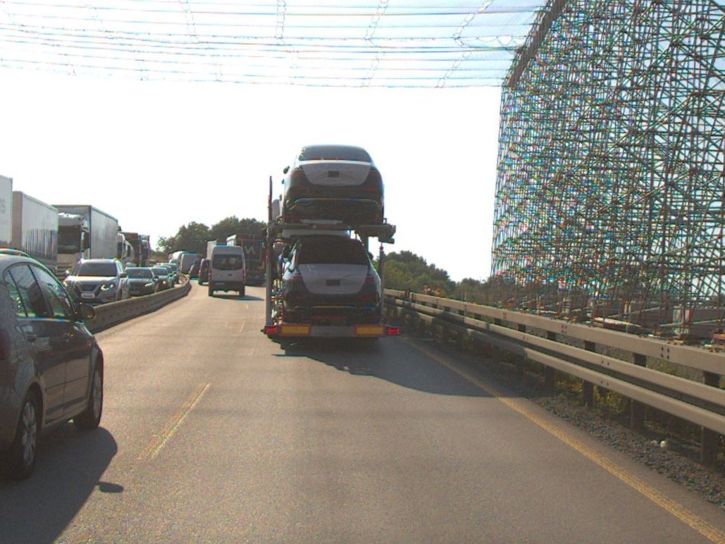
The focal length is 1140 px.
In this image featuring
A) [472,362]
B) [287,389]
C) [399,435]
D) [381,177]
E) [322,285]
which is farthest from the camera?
[381,177]

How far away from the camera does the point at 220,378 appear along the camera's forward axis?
15.7 metres

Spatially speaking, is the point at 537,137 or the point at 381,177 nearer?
the point at 381,177

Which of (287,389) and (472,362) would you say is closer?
(287,389)

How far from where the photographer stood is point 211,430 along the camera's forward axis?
10.6 m

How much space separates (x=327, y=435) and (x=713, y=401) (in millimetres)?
3520

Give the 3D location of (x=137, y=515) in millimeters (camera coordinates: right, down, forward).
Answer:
(-1385, 1430, 7006)

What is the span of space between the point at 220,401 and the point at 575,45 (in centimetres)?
4261

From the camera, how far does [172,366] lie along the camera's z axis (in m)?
17.5

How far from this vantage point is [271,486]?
810 centimetres

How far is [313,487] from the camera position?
7.98 meters

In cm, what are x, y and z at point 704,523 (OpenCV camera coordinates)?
(208, 146, 698)

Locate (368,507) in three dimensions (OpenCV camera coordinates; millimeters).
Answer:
(35, 1457, 7418)

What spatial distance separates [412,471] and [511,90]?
71.4m

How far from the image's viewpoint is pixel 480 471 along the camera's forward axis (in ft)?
28.6

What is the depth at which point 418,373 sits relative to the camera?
16861 mm

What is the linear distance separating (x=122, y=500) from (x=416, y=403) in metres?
5.89

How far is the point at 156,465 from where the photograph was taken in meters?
8.78

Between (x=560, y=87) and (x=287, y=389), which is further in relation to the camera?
(x=560, y=87)

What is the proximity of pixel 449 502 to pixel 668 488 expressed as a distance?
171cm

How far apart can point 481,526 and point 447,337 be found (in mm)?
18349

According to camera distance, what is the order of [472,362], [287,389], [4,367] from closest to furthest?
[4,367]
[287,389]
[472,362]

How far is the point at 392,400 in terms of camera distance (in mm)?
13348
